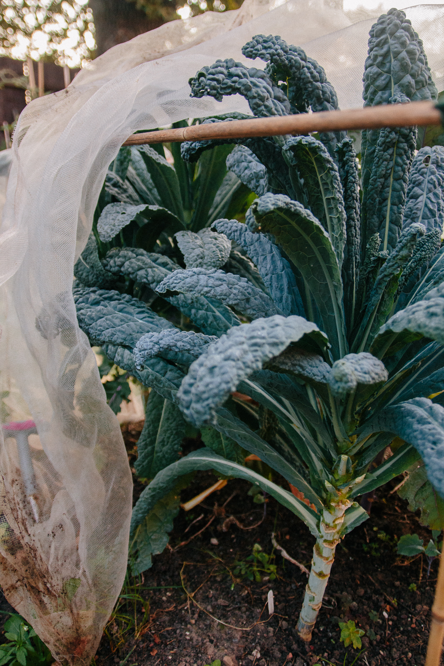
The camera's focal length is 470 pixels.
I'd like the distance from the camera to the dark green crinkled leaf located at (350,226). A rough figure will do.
60 centimetres.
